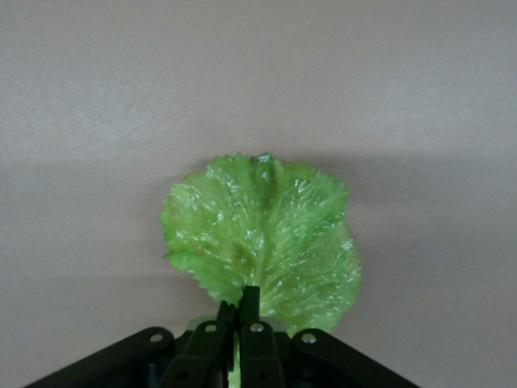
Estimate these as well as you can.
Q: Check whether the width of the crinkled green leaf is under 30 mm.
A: no
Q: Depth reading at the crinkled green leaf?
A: Measured from the camera, the crinkled green leaf is 154 mm away.
